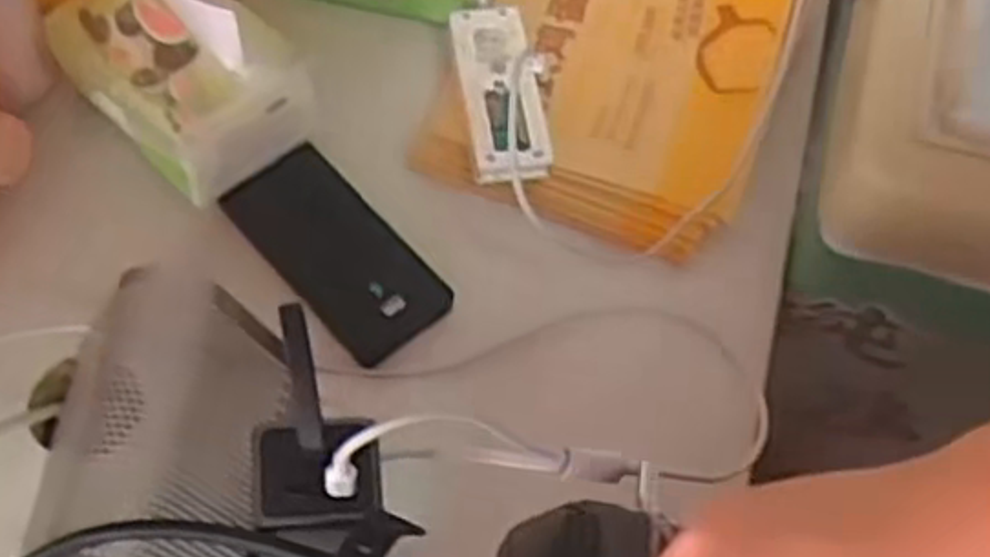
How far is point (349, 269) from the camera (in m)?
0.662
